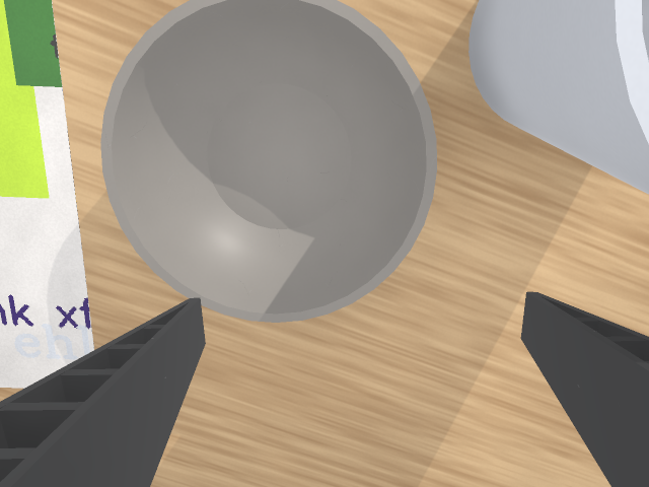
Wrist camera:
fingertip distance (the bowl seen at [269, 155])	6.7 cm
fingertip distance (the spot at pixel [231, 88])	8.4 cm
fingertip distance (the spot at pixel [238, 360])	8.1 cm
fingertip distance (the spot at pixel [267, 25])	8.6 cm
